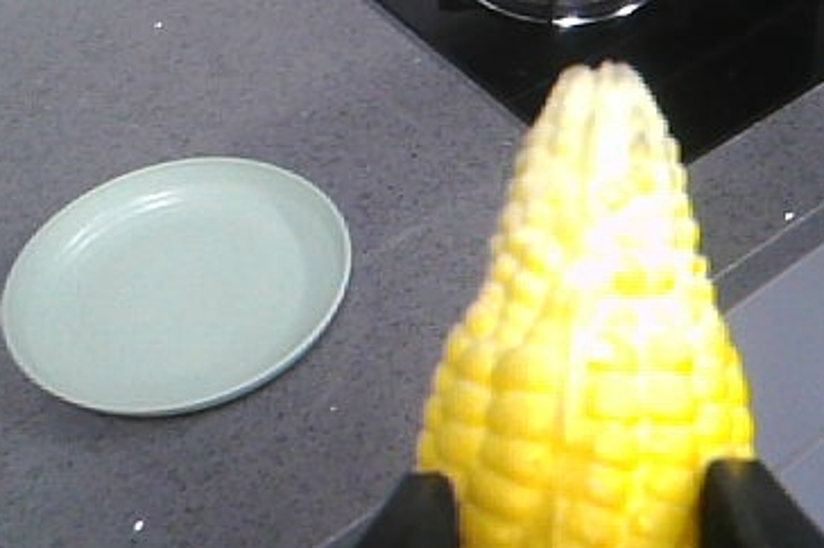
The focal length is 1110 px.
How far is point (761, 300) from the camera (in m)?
0.768
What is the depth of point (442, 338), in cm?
66.0
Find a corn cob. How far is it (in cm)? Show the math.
Location: (589, 392)
Endpoints: (419, 457), (711, 457)
Size in pixels = 711 - 419 = 292 px
Real size ≈ 3.1 cm
Distance from the camera = focal length · real size / size in pixels = 1110 · 3.1 / 292 = 11.8 cm
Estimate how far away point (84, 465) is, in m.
0.599
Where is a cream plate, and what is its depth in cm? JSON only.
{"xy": [186, 279], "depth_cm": 68.1}
